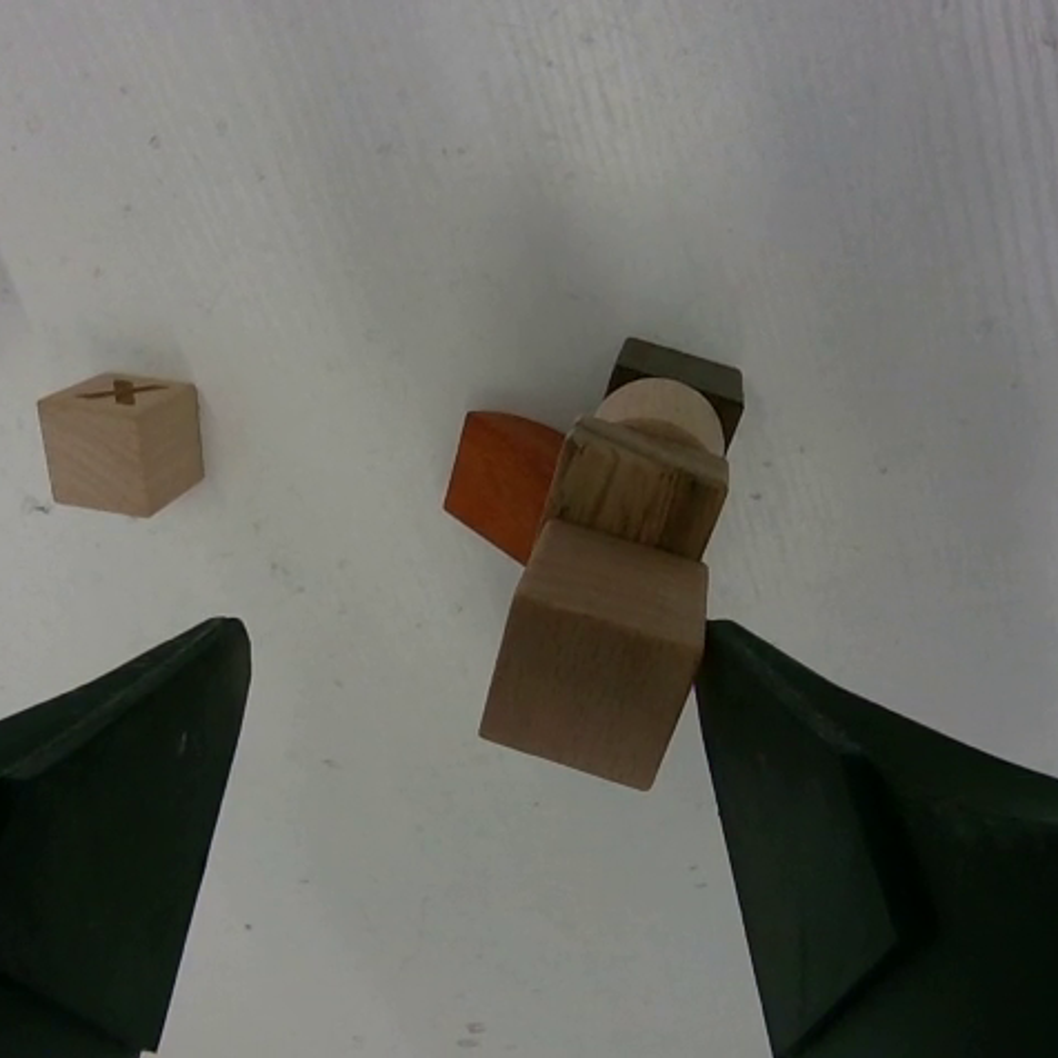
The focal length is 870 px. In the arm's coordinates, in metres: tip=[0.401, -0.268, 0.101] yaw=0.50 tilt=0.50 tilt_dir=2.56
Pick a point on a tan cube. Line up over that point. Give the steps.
Tan cube: pixel (118, 432)
Spot straight below the gripper: (550, 523)
Error right in the image: about -0.113 m
Error up in the image: about 0.018 m
Image right, in the arm's axes = (cos(yaw), sin(yaw)) = (cos(0.50), sin(0.50)) = (0.878, 0.479)
Image up, in the arm's axes = (-sin(yaw), cos(yaw)) = (-0.479, 0.878)
Move = error right * image right + error up * image up = -0.113 * (0.878, 0.479) + 0.018 * (-0.479, 0.878) = (-0.108, -0.038) m
Goal = tip + move = (0.401, -0.268) + (-0.108, -0.038) = (0.293, -0.306) m
Distance to move = sqrt((-0.108)^2 + (-0.038)^2) = 0.114 m
Lined up already (within 0.02 m)? 0.114 >= 0.02, so no
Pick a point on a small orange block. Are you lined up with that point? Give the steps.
Small orange block: pixel (507, 454)
Spot straight below the gripper: (550, 523)
Error right in the image: about -0.013 m
Error up in the image: about 0.015 m
Image right, in the arm's axes = (cos(yaw), sin(yaw)) = (cos(0.50), sin(0.50)) = (0.878, 0.479)
Image up, in the arm's axes = (-sin(yaw), cos(yaw)) = (-0.479, 0.878)
Move = error right * image right + error up * image up = -0.013 * (0.878, 0.479) + 0.015 * (-0.479, 0.878) = (-0.019, 0.007) m
Goal = tip + move = (0.401, -0.268) + (-0.019, 0.007) = (0.382, -0.261) m
Distance to move = sqrt((-0.019)^2 + 0.007^2) = 0.02025 m
Lined up (within 0.02 m)? 0.02025 >= 0.02, so no
